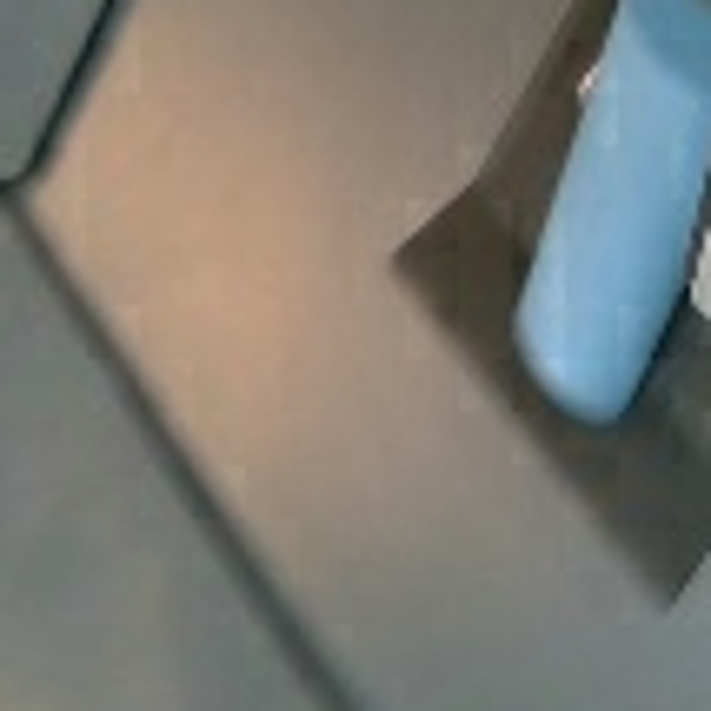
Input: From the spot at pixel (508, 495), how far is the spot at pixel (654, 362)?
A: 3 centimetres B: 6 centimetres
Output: B
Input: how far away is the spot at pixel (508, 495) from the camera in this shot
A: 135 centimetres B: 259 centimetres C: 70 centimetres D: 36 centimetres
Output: D
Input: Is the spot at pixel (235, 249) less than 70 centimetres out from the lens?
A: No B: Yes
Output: B
